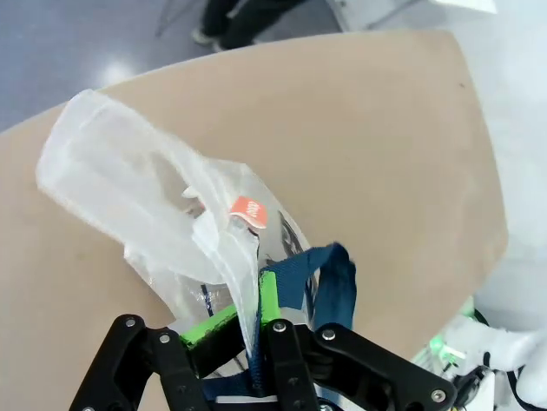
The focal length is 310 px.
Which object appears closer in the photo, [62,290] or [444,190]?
[62,290]

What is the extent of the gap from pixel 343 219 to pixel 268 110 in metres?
0.184

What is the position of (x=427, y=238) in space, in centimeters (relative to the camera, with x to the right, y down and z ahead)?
(28.0, 5.9, 52.4)

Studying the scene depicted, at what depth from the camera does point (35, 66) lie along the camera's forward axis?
36.28 inches

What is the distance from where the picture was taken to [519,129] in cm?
100.6

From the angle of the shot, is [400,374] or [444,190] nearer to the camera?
[400,374]

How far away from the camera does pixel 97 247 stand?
1.027 feet

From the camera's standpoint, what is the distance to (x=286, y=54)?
412 mm

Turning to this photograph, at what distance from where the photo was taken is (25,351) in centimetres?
26.5

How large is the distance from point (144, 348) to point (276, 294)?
0.057m

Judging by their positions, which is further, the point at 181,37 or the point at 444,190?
the point at 181,37

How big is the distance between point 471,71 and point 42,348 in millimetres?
1599

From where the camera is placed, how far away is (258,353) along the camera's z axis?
0.344 ft

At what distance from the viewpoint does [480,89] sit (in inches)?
43.28

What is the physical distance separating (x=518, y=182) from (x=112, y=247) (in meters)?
1.500

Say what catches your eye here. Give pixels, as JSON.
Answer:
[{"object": "small orange tag", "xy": [248, 211]}, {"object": "navy strap handle", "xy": [336, 288]}]

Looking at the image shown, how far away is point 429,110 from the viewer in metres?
0.539

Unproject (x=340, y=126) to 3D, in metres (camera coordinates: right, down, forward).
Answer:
(0.099, -0.116, 0.446)
